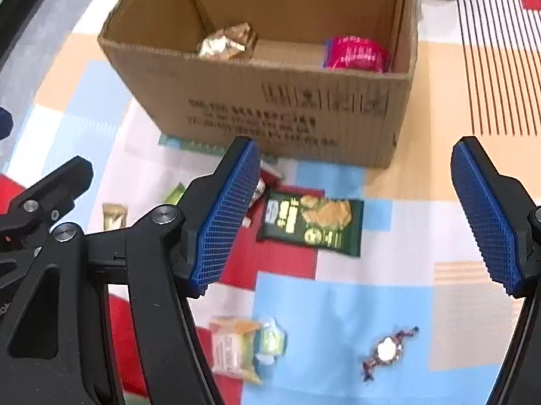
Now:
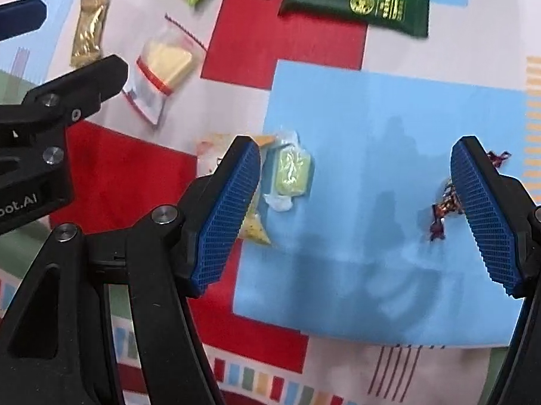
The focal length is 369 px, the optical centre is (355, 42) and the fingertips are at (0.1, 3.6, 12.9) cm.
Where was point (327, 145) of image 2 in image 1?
[295, 326]
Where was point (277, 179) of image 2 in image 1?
[263, 347]
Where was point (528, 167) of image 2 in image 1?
[433, 336]
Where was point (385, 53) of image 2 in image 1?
[330, 268]
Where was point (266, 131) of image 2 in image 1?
[254, 318]
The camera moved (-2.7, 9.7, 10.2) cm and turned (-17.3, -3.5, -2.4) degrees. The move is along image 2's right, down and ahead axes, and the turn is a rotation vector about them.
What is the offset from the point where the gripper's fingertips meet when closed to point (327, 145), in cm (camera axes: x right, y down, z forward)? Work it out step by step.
In image 1: (295, 326)
Lens distortion: too large to triangulate
Depth ≈ 19.8 cm
Right of the camera ≈ -1.5 cm
Down from the camera ≈ 5.7 cm
Offset = (right, down, depth) - fingertips = (-1.5, 5.7, 19.8) - (0.1, 3.6, 12.9) = (-1.6, 2.1, 6.9) cm
Is that point where the fingertips would close? no
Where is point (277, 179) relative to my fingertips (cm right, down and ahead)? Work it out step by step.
In image 1: (263, 347)
Lens distortion: too large to triangulate
Depth ≈ 18.3 cm
Right of the camera ≈ -4.1 cm
Down from the camera ≈ 7.3 cm
Offset = (right, down, depth) - fingertips = (-4.1, 7.3, 18.3) - (0.1, 3.6, 12.9) = (-4.2, 3.7, 5.4) cm
Is that point where the fingertips would close? no
